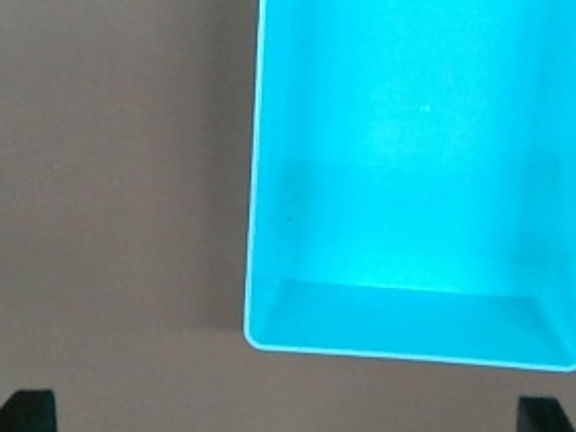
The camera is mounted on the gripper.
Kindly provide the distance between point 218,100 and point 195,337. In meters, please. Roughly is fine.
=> 0.20 m
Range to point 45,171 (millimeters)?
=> The camera is 649 mm from point 45,171.
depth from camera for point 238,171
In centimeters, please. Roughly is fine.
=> Around 63 cm.
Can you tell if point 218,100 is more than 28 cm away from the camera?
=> Yes.
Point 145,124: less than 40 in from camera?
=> Yes.
